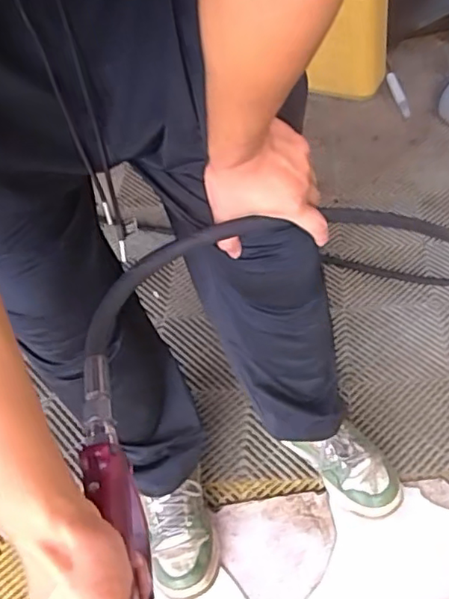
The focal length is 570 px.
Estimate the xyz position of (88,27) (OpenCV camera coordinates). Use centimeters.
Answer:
(-10.8, -22.7, 53.9)

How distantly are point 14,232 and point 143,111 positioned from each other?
0.523 ft

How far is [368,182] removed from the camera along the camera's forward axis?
165.4 cm

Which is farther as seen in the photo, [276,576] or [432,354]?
[432,354]

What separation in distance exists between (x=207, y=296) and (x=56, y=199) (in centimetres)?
28.6

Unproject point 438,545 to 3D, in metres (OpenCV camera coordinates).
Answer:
(0.341, 0.394, 0.842)

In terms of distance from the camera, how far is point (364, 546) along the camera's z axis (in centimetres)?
87.2

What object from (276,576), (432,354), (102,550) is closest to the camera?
(102,550)

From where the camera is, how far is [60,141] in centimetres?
56.6

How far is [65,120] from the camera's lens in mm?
563

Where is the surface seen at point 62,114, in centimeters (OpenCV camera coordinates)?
(-13.6, -15.9, 56.0)

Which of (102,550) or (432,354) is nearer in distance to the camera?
(102,550)

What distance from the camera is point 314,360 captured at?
0.834 meters

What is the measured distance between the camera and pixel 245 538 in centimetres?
93.5

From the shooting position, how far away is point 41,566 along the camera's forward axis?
367 mm

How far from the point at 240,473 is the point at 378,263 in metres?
0.608

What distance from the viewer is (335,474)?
913 millimetres

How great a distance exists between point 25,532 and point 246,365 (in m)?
0.537

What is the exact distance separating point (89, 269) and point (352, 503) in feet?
1.863

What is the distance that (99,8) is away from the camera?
1.754ft

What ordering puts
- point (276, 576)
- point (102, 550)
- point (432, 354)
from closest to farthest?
point (102, 550) < point (276, 576) < point (432, 354)

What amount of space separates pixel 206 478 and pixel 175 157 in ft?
2.094
